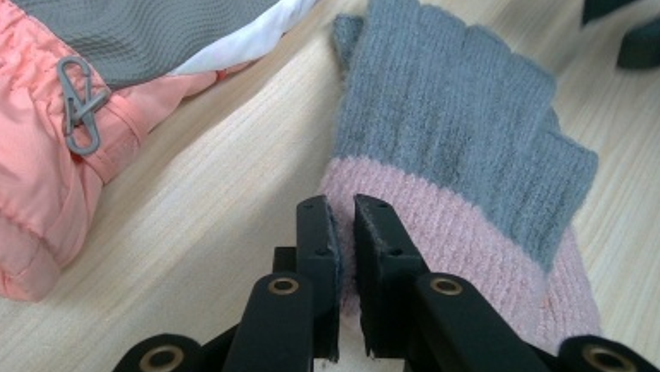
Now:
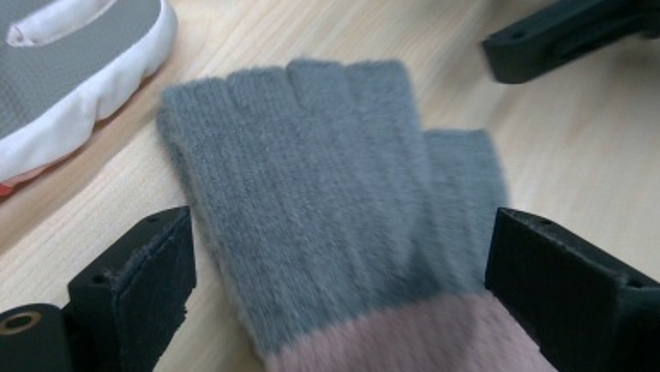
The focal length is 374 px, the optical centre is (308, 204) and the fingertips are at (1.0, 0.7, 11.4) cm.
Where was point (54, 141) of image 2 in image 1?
[260, 41]
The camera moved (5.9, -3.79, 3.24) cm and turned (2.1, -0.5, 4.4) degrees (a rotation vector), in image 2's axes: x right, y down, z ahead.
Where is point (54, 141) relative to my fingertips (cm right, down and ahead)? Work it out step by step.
Match in image 1: (260, 41)
Lens distortion: small
Without the rotation = (260, 41) rotated by (-2.1, 0.5, -4.4) degrees = (252, 61)
Parallax in x = 252 − 54 = 198 px
Pixels from centre = 252 − 308 = -56 px
Depth = (focal length × move right − pixels from centre × move ahead) / parallax = (374 × 5.9 − (-56) × 3.24) / 198 = (2206.6 − (-181.44)) / 198 = 2388.04 / 198 = 12.1 cm
Right of the camera ≈ -8.4 cm
Down from the camera ≈ -2.1 cm
From the fingertips = (right, down, depth) − fingertips = (-8.4, -2.1, 12.1) − (1.0, 0.7, 11.4) = (-9.4, -2.8, 0.7) cm
Between the fingers? no
